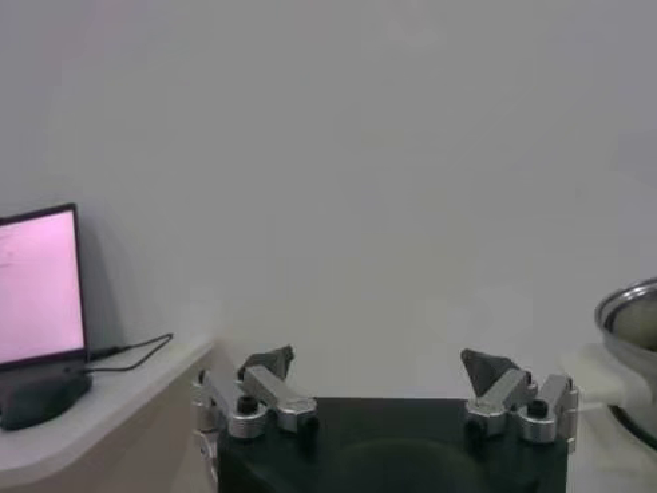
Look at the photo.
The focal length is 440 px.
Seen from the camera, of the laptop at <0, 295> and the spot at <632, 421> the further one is the laptop at <0, 295>.
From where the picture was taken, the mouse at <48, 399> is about 48.8 centimeters away.
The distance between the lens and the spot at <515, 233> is 62.5 centimeters.
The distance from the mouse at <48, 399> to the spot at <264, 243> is 33.2 centimeters.
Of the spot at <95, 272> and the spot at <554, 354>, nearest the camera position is the spot at <554, 354>.
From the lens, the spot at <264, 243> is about 69.6 centimeters away.
